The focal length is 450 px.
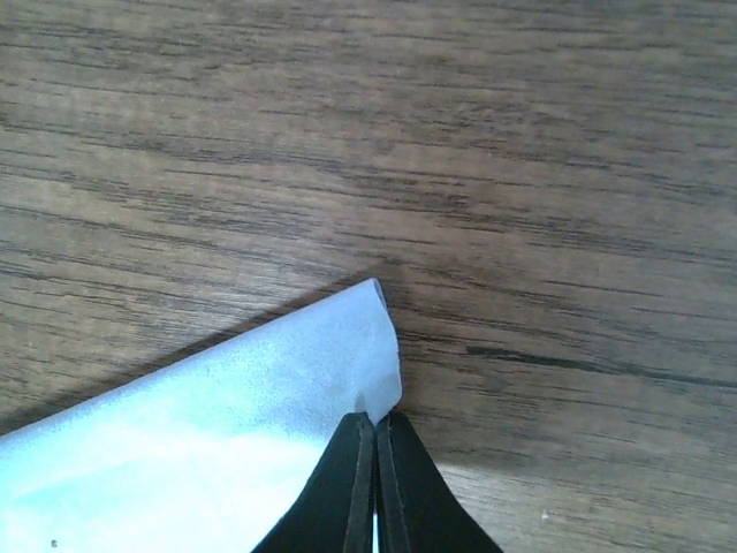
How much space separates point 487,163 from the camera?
7.9 centimetres

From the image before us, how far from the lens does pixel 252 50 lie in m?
0.080

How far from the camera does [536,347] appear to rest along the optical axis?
0.086m

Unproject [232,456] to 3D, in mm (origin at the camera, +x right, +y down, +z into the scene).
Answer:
(-31, 42, 104)

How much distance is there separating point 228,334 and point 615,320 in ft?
0.254

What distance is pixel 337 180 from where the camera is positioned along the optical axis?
84 millimetres

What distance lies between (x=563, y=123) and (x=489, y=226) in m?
0.021

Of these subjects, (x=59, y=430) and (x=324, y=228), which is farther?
(x=59, y=430)

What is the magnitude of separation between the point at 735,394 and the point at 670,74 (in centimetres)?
5.9

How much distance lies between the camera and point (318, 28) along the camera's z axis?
7.8cm

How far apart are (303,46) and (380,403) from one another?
7.0 centimetres

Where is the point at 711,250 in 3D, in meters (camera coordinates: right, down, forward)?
(0.059, -0.004, 0.076)

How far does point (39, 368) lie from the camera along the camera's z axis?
0.109 m

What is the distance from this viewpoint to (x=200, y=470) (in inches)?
4.24

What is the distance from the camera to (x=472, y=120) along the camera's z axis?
0.077 metres

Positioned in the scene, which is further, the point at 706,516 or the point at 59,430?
the point at 59,430

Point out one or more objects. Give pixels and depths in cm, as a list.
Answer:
- table (519, 173): 7.8 cm
